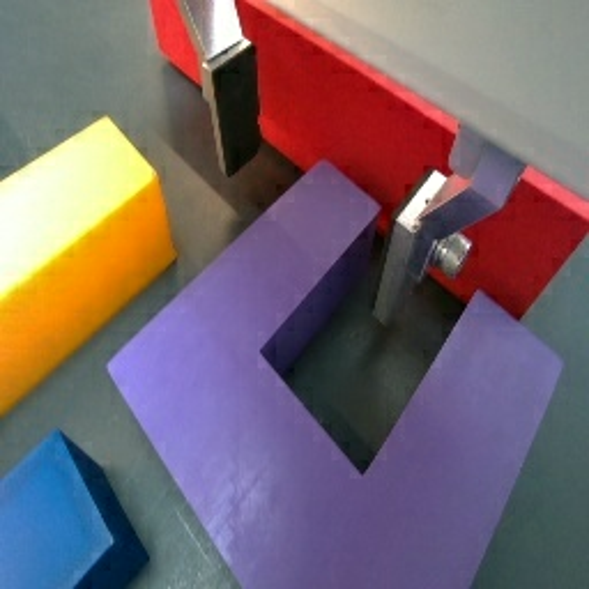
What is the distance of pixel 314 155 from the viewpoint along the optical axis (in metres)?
0.17

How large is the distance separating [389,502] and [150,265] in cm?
11.4

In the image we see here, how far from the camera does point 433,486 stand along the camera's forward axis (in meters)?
0.09

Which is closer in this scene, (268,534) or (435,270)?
(268,534)

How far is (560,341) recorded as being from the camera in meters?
0.15

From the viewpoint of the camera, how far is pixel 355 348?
144mm

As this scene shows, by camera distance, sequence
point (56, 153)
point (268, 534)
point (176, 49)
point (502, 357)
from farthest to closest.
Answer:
1. point (176, 49)
2. point (56, 153)
3. point (502, 357)
4. point (268, 534)

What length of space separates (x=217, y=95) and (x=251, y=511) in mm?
131

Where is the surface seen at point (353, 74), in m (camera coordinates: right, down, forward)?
(0.025, -0.063, 0.136)

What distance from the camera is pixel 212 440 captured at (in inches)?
3.84

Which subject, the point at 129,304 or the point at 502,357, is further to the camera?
the point at 129,304

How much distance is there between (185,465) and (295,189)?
0.278 feet

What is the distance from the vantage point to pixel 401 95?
0.13 m

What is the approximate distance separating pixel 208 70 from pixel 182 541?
13.8cm

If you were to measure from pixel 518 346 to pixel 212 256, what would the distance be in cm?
12.1

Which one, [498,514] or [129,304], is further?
[129,304]

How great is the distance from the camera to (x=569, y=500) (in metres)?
0.12

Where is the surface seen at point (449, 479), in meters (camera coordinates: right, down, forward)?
(0.043, 0.037, 0.095)

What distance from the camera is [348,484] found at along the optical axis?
0.307 feet

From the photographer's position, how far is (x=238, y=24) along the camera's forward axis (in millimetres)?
160

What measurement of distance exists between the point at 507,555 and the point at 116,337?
15.1 cm

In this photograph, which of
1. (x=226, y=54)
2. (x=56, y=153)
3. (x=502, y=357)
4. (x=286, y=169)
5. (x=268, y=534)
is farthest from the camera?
(x=286, y=169)

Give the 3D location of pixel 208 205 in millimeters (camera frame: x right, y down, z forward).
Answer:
(-39, -33, 177)
